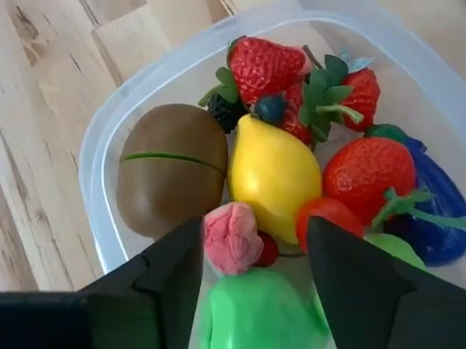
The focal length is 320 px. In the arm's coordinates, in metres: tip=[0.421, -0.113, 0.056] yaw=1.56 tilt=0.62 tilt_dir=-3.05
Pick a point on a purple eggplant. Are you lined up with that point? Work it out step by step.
Purple eggplant: at (434, 194)
Going straight down, the gripper lands at: (261, 237)
Gap right in the image ≈ 0.074 m
Gap up in the image ≈ 0.018 m
Image right, in the arm's axes = (cos(yaw), sin(yaw)) = (cos(1.56), sin(1.56)) = (0.011, 1.000)
Image up, in the arm's axes = (-sin(yaw), cos(yaw)) = (-1.000, 0.011)
Move = gap right · image right + gap up · image up = 0.074 · (0.011, 1.000) + 0.018 · (-1.000, 0.011) = (-0.017, 0.074) m
Goal = tip + move = (0.421, -0.113) + (-0.017, 0.074) = (0.404, -0.039) m
Distance to move = √((-0.017)² + 0.074²) = 0.076 m
Lined up (within 0.02 m)? 0.076 ≥ 0.02, so no
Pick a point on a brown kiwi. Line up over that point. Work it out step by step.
Brown kiwi: at (171, 170)
Going straight down, the gripper lands at: (261, 237)
Gap right in the image ≈ -0.037 m
Gap up in the image ≈ 0.027 m
Image right, in the arm's axes = (cos(yaw), sin(yaw)) = (cos(1.56), sin(1.56)) = (0.011, 1.000)
Image up, in the arm's axes = (-sin(yaw), cos(yaw)) = (-1.000, 0.011)
Move = gap right · image right + gap up · image up = -0.037 · (0.011, 1.000) + 0.027 · (-1.000, 0.011) = (-0.027, -0.037) m
Goal = tip + move = (0.421, -0.113) + (-0.027, -0.037) = (0.394, -0.150) m
Distance to move = √((-0.027)² + (-0.037)²) = 0.046 m
Lined up before moving (within 0.02 m)? 0.046 ≥ 0.02, so no
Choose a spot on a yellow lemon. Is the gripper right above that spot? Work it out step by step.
Yellow lemon: at (275, 174)
Going straight down, the gripper lands at: (261, 237)
Gap right in the image ≈ 0.006 m
Gap up in the image ≈ 0.025 m
Image right, in the arm's axes = (cos(yaw), sin(yaw)) = (cos(1.56), sin(1.56)) = (0.011, 1.000)
Image up, in the arm's axes = (-sin(yaw), cos(yaw)) = (-1.000, 0.011)
Move = gap right · image right + gap up · image up = 0.006 · (0.011, 1.000) + 0.025 · (-1.000, 0.011) = (-0.025, 0.006) m
Goal = tip + move = (0.421, -0.113) + (-0.025, 0.006) = (0.396, -0.107) m
Distance to move = √((-0.025)² + 0.006²) = 0.026 m
Lined up (within 0.02 m)? 0.026 ≥ 0.02, so no
